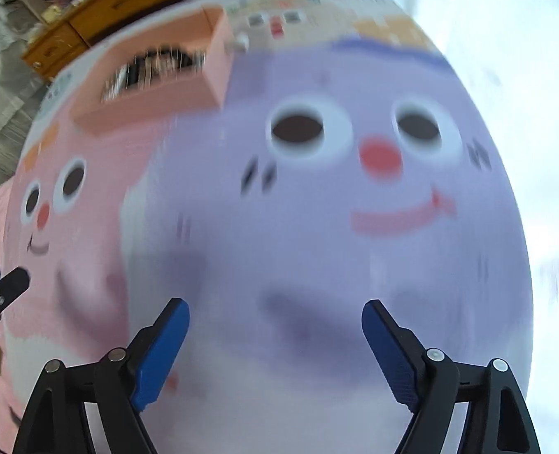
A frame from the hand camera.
Operator: Need depth of pixel <278, 295> from the camera.
A) 24.6 centimeters
B) 15.8 centimeters
Robot: B)
Operator: Range to pixel <190, 30>?
A) 13.8 centimeters
B) 8.8 centimeters
C) 21.7 centimeters
D) 5.6 centimeters
Robot: C)
Operator: Estimate depth: pixel <244, 309>.
A) 5.4 centimeters
B) 9.2 centimeters
C) 15.8 centimeters
Robot: C)
Operator: Find the real distance, not the image one, between pixel <271, 317> and pixel <190, 30>.
A) 19.8 centimeters
B) 31.2 centimeters
Robot: B)
Operator: Estimate the true distance between pixel <346, 139> and pixel <130, 294>.
A) 20.6 centimeters
B) 41.3 centimeters
Robot: A)
Operator: Is it the case that pixel <271, 317> is closer to the camera than pixel <346, 139>?
A) Yes
B) No
Robot: A)
Operator: How far does the camera sit from pixel <130, 294>?
A) 17.0 centimeters
B) 32.6 centimeters
Robot: A)
Operator: From pixel <278, 295>, how far is pixel <140, 255>?
A) 3.4 centimeters
B) 1.9 centimeters
C) 11.2 centimeters
D) 6.2 centimeters
Robot: C)
